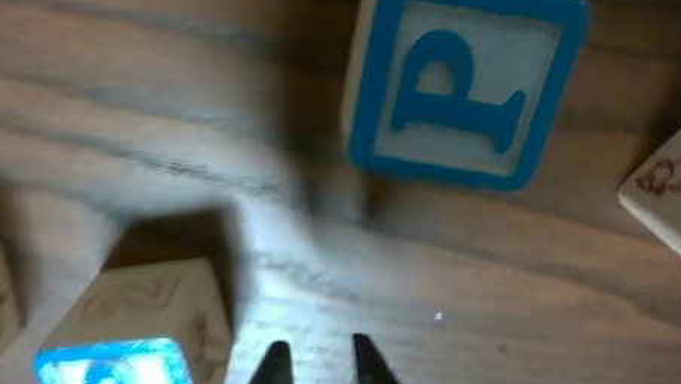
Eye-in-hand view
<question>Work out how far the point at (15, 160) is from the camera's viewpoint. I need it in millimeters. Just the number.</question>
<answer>105</answer>
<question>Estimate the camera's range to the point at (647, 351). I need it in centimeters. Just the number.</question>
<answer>12.9</answer>
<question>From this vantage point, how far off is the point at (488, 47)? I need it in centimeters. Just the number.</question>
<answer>7.1</answer>
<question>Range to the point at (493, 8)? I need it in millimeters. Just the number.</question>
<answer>69</answer>
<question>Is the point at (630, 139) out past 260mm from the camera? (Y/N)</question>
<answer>N</answer>
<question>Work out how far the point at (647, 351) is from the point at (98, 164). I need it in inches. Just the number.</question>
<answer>5.6</answer>
